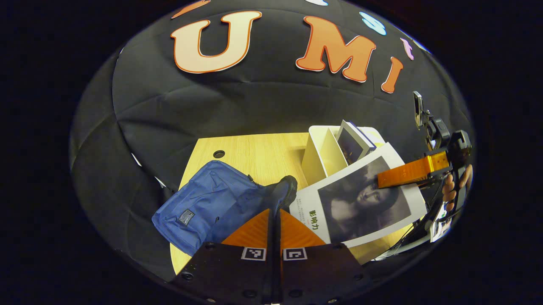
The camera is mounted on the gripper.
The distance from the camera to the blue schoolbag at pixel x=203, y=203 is 30.8 cm.
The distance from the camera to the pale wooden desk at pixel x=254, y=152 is 60.8 cm.
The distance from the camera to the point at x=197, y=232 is 24.2 cm.
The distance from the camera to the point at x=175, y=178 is 69.7 cm.
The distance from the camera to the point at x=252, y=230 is 9.7 cm.
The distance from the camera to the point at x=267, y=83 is 45.5 cm.
